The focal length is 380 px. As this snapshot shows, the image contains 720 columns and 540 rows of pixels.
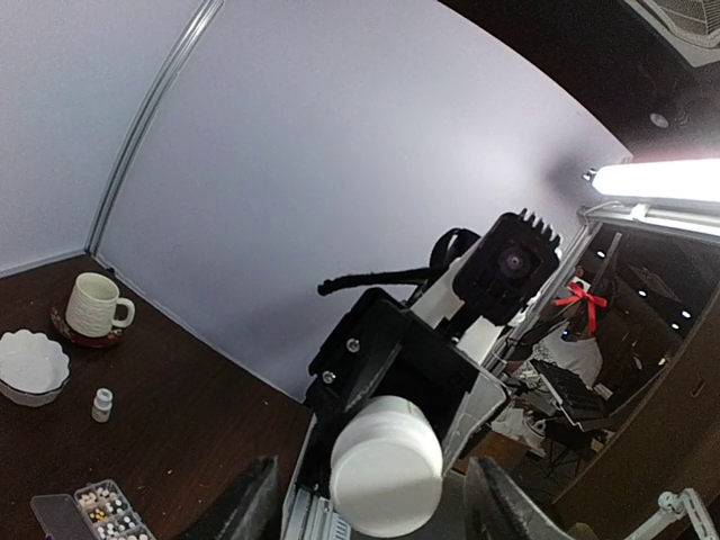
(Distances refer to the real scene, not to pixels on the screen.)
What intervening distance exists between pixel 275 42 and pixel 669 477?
3038mm

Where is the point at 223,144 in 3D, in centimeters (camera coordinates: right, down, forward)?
(-33.4, -31.1, 78.0)

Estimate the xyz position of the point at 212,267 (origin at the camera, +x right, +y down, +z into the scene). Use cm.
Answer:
(-37.4, -3.3, 84.3)

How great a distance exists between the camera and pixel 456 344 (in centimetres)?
20.0

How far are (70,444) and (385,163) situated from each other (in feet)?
2.520

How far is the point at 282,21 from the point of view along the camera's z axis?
0.710m

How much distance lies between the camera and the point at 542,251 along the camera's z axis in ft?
0.528

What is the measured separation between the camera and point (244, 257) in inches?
32.84

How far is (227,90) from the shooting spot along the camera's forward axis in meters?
0.752

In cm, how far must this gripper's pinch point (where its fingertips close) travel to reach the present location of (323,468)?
62.7

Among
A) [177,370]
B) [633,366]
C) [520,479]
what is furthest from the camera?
[633,366]

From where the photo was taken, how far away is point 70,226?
0.712m

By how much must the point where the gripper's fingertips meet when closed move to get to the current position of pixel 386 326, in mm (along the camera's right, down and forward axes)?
(6, -32, 78)

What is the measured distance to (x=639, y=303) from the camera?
3593 mm

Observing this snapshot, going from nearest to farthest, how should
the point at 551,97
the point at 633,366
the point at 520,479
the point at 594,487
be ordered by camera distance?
the point at 551,97 → the point at 594,487 → the point at 520,479 → the point at 633,366

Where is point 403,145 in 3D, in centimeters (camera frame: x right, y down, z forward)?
(7.0, -28.7, 76.6)

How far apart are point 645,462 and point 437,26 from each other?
2.886 meters

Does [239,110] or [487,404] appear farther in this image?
[239,110]

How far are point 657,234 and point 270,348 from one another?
84.9 cm

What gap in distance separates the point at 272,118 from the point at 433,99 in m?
0.352

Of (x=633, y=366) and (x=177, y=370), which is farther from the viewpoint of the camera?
(x=633, y=366)

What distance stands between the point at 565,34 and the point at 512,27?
0.496 metres

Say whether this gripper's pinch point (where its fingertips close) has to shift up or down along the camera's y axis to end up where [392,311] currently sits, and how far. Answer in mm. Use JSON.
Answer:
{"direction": "up", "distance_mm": 39}

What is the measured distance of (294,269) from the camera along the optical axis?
835mm

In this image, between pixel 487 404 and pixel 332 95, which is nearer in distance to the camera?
pixel 487 404

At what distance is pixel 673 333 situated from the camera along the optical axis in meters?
3.353

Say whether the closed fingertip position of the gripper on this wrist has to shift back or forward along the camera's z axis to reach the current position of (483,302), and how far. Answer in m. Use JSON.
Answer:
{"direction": "forward", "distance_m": 0.085}
